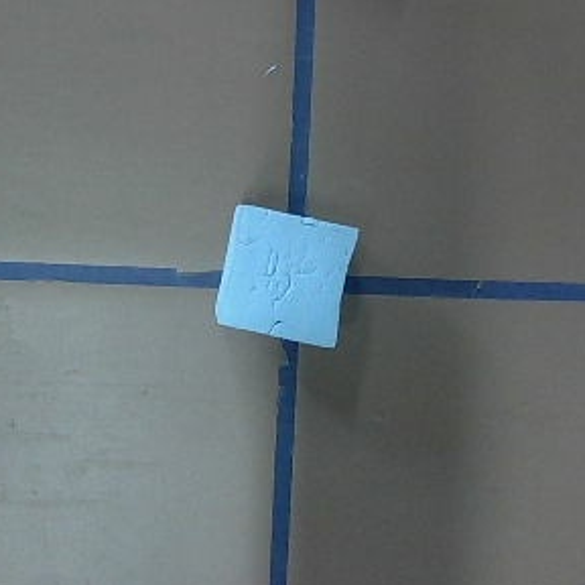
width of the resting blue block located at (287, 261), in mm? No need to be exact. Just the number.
58

